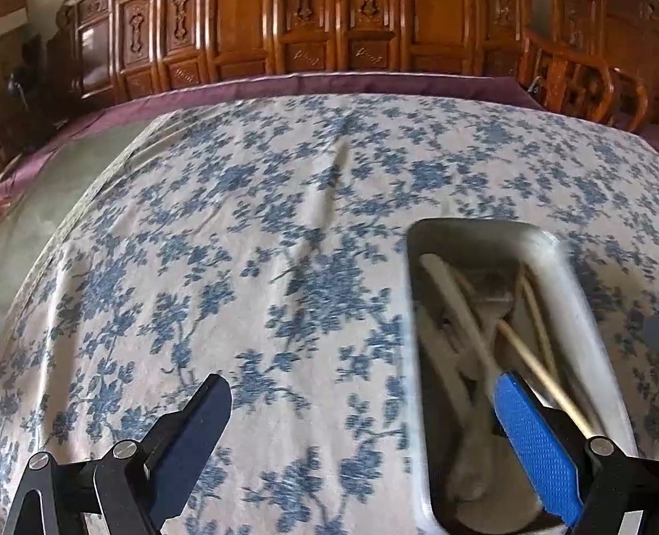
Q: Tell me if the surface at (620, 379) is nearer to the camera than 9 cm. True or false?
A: False
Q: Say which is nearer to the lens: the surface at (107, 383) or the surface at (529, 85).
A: The surface at (107, 383)
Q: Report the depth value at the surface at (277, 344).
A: Roughly 24.2 cm
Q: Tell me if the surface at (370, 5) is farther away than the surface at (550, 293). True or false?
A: True
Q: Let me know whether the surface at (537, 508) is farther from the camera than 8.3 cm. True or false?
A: True
